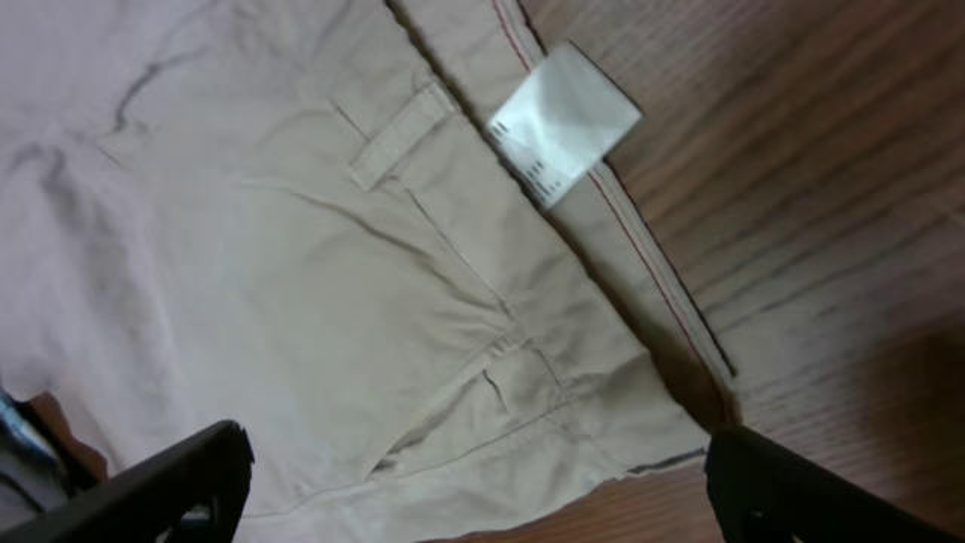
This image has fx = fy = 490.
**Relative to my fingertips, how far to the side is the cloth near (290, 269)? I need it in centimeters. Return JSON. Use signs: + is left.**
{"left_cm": 9.9}

